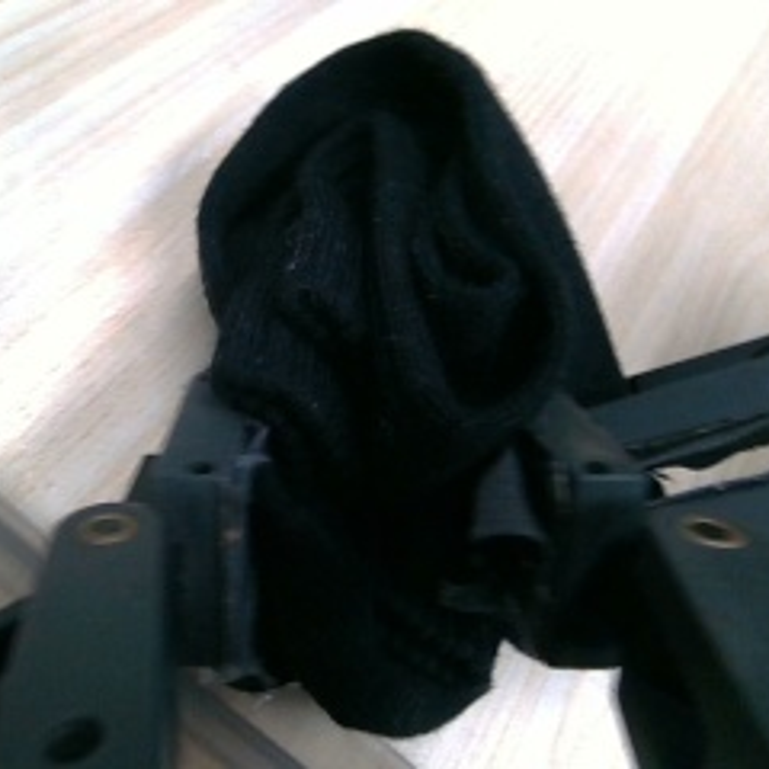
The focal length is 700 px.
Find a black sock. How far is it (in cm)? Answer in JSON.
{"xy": [389, 322], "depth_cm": 7.3}
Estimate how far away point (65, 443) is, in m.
0.100
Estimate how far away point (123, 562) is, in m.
0.062
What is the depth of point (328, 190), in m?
0.080
